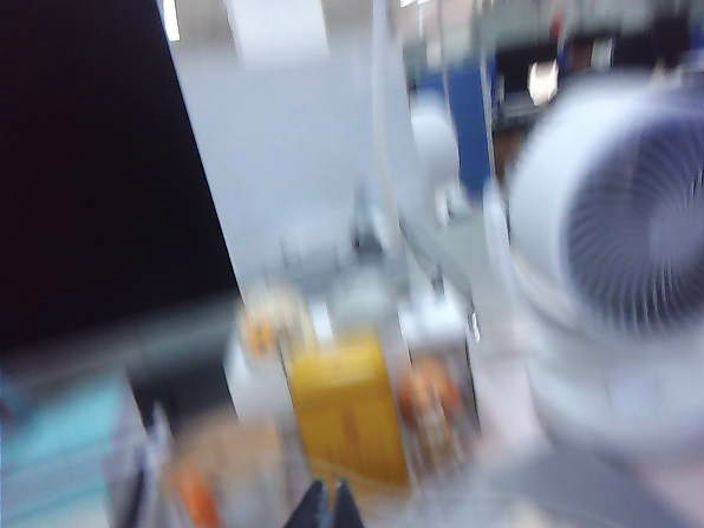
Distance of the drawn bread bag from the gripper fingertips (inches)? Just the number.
not in frame
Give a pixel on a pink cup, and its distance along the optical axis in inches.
not in view
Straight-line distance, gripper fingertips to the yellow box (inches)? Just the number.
14.5
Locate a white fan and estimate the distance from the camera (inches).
(644, 261), 17.4 inches
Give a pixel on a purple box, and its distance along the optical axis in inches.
purple box not found
